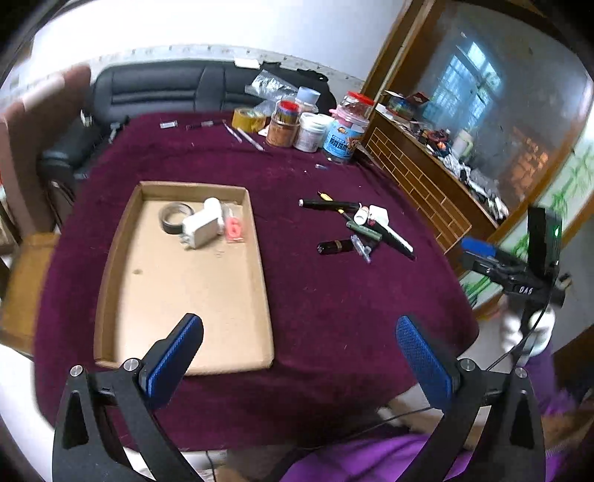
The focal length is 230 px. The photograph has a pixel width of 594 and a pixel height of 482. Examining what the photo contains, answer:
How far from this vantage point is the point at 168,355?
70 mm

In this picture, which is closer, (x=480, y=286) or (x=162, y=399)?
(x=162, y=399)

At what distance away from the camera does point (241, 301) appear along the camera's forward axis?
0.298 m

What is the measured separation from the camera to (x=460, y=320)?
42.0cm

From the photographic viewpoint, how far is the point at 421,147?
1.033 metres

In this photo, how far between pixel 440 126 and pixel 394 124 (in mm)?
316

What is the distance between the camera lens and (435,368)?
2.61 inches

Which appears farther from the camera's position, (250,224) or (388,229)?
(388,229)

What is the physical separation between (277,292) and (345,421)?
8.25 inches

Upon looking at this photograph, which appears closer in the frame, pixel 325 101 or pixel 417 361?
pixel 417 361

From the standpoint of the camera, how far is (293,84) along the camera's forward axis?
1.307 m

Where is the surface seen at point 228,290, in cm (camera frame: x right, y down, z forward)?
(-9.6, 5.4, 30.1)

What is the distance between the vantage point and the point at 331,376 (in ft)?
0.884

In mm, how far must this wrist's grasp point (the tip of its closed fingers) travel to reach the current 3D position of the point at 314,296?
217

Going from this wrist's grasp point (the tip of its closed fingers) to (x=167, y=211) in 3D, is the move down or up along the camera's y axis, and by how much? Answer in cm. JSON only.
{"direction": "up", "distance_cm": 9.9}

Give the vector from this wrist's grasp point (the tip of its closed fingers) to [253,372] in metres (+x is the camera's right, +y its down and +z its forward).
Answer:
(-0.053, 0.112, 0.113)

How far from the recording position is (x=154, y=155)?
42.2cm

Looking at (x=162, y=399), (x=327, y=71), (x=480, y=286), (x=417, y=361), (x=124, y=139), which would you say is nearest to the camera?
(x=162, y=399)

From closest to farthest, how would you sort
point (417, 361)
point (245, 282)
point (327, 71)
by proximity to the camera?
1. point (417, 361)
2. point (245, 282)
3. point (327, 71)

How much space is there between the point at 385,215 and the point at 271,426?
1.537ft

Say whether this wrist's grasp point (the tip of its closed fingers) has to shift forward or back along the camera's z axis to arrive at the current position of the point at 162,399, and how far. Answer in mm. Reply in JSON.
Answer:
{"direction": "back", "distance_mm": 70}

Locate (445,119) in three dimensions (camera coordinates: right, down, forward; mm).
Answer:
(935, -835, 1037)

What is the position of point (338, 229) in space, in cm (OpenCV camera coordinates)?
(8.4, -4.4, 46.3)

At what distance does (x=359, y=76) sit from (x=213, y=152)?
5.920 feet

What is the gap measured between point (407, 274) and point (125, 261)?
523 millimetres

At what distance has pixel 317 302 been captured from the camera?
338mm

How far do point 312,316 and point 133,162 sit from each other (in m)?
0.496
